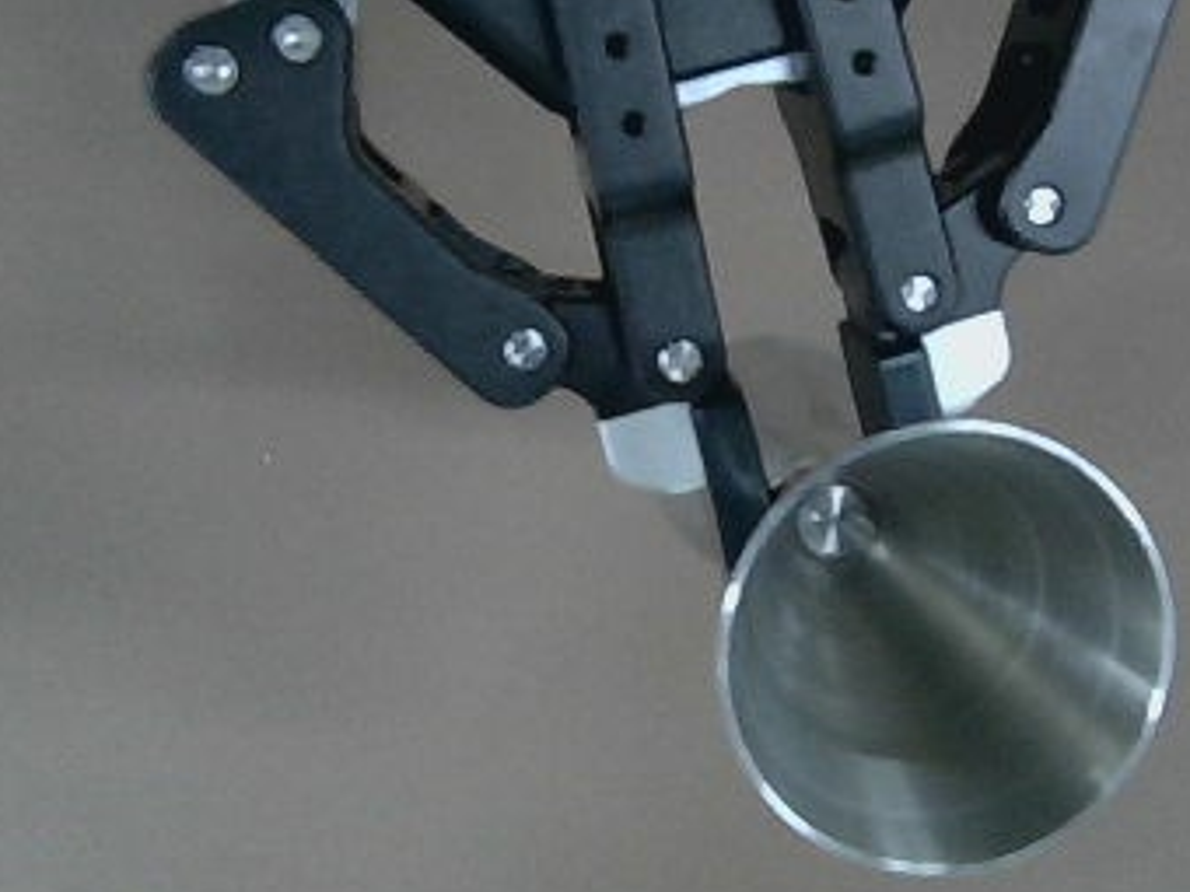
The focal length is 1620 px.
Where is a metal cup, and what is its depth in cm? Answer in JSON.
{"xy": [950, 603], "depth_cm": 20.6}
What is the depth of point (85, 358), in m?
0.379
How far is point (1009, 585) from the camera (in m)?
0.195
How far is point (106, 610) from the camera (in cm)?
37.0
